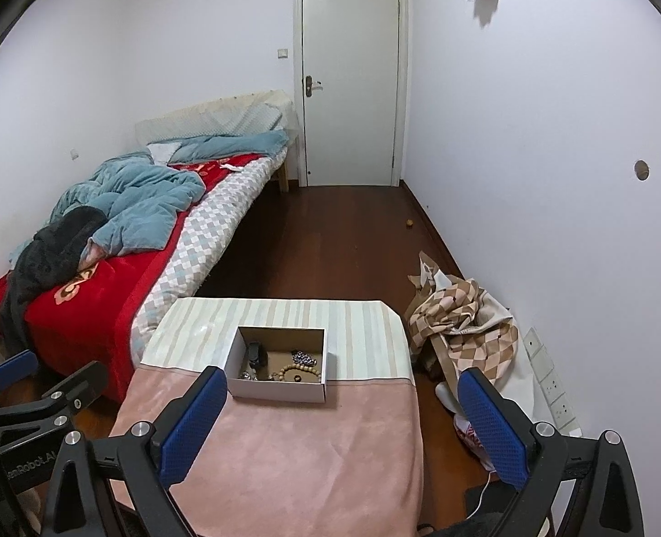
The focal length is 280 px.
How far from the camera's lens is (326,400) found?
1.493 feet

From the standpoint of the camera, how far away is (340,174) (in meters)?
2.45

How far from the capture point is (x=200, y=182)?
1.11 meters

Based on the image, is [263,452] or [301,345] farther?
[301,345]

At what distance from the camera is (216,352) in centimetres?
53.8

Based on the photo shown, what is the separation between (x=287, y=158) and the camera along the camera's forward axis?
234.0 centimetres

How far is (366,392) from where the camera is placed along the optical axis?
0.47 meters

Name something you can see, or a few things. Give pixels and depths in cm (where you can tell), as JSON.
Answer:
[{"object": "small open cardboard box", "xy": [278, 389], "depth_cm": 42.8}, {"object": "wooden bead bracelet", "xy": [298, 371]}]

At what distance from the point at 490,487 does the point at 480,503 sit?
59 millimetres

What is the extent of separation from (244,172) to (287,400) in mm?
1331

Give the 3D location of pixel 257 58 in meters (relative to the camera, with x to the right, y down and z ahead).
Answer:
(-0.613, -1.740, 1.775)

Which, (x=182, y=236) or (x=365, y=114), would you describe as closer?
(x=182, y=236)

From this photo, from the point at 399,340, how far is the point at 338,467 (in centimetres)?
28.7

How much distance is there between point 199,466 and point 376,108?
247.1 centimetres

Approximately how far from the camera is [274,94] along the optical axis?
1.91 meters

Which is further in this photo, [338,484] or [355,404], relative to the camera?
[355,404]

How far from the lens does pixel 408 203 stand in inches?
86.37

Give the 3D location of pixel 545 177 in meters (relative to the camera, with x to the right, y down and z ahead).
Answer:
(0.644, -0.293, 0.632)
